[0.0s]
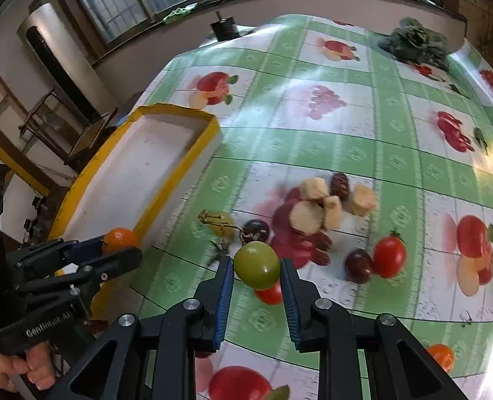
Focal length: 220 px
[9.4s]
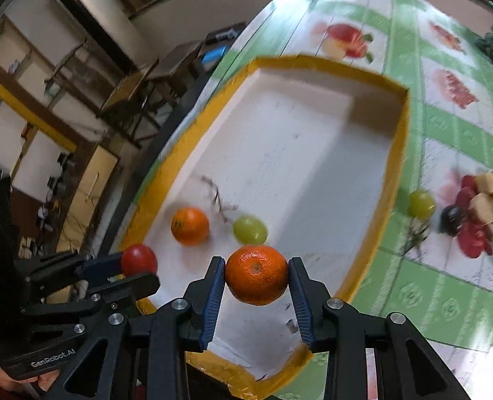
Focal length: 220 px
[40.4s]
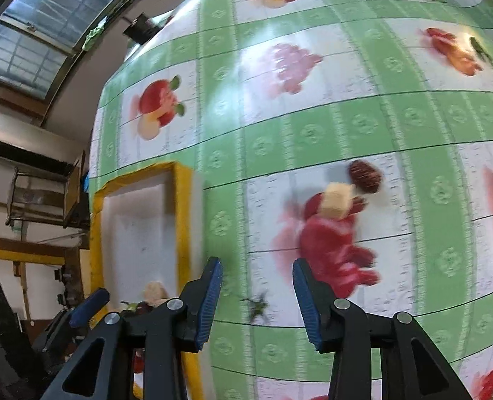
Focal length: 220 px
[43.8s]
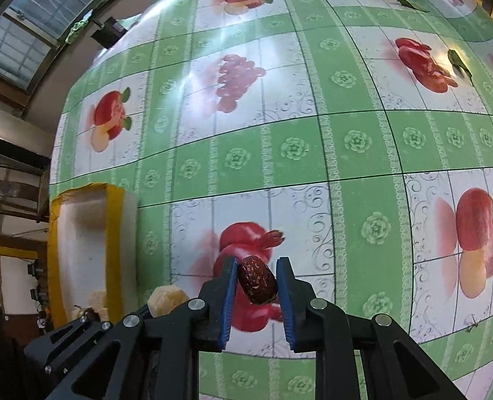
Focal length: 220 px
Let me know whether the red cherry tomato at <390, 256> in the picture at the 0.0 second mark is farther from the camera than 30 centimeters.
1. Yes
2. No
2. No
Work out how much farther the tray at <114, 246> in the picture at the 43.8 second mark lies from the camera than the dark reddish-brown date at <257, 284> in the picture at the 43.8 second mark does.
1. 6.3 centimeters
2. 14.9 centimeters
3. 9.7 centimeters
1. 6.3 centimeters
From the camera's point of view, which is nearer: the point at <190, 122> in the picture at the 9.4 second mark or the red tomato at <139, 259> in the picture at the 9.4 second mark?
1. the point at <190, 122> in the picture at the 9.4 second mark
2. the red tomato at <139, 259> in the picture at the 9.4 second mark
2. the red tomato at <139, 259> in the picture at the 9.4 second mark
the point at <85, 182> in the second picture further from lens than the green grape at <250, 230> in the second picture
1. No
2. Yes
2. Yes
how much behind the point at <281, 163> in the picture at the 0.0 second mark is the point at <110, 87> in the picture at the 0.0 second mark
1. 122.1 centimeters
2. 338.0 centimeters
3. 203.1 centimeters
1. 122.1 centimeters
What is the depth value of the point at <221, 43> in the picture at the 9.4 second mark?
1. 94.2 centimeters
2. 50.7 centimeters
1. 94.2 centimeters
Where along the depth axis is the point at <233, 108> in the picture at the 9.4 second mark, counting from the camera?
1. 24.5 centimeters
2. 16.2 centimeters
1. 24.5 centimeters
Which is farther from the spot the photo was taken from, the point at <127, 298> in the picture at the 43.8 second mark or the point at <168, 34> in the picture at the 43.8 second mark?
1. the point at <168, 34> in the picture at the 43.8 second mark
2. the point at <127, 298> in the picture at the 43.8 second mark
1. the point at <168, 34> in the picture at the 43.8 second mark
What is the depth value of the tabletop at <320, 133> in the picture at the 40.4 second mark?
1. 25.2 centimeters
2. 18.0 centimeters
2. 18.0 centimeters
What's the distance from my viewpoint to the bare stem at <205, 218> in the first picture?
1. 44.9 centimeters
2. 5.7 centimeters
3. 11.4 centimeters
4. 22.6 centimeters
4. 22.6 centimeters
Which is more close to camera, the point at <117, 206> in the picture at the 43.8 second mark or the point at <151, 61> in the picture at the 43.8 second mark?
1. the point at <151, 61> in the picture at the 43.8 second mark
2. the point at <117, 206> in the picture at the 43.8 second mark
2. the point at <117, 206> in the picture at the 43.8 second mark
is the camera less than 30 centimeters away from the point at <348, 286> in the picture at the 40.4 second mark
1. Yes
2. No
1. Yes
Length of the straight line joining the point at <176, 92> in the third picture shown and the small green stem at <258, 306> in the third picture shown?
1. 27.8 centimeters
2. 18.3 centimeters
1. 27.8 centimeters
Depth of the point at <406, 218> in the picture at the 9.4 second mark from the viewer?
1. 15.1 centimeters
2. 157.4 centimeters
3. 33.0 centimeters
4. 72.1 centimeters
1. 15.1 centimeters
